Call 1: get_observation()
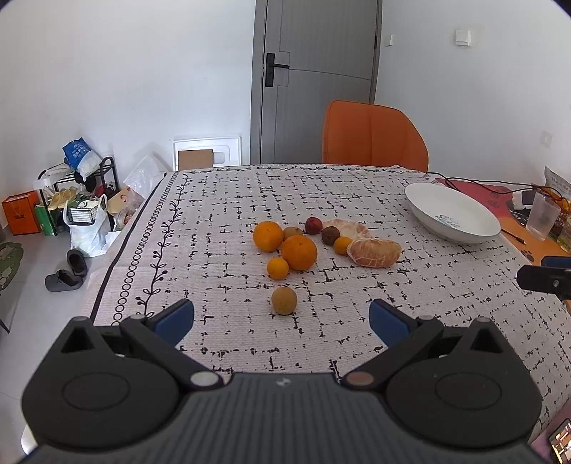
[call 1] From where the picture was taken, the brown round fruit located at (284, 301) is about 25.4 centimetres away.
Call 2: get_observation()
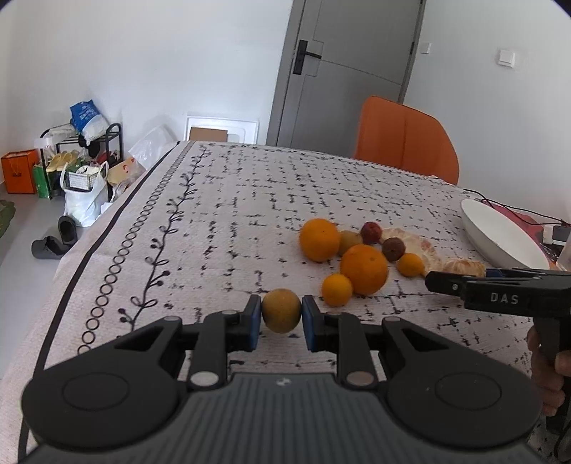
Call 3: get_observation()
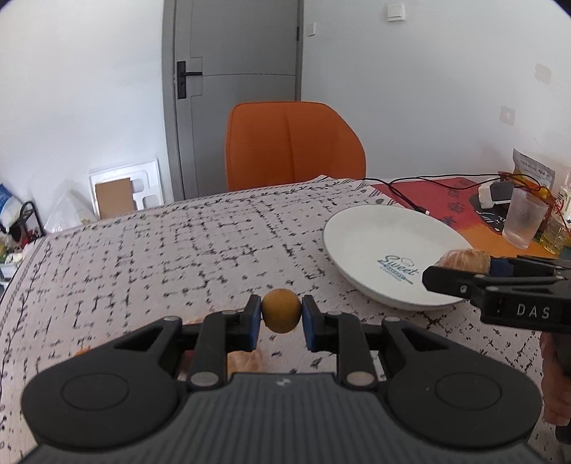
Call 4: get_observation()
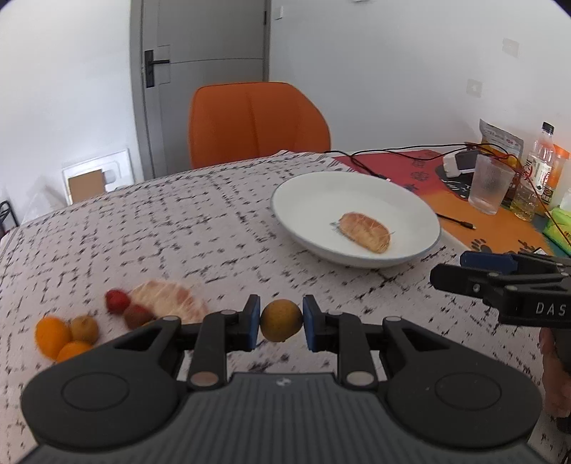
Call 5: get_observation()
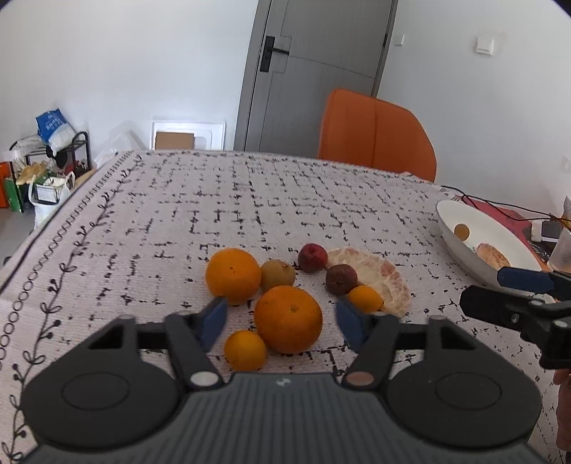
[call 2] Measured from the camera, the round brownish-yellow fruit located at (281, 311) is 13.3 centimetres away.
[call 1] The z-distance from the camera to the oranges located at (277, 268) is 29.4 centimetres.
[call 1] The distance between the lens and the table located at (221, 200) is 45.5 centimetres.
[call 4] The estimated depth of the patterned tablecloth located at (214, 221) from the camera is 32.7 centimetres.
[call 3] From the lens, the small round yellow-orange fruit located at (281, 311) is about 13.0 centimetres away.
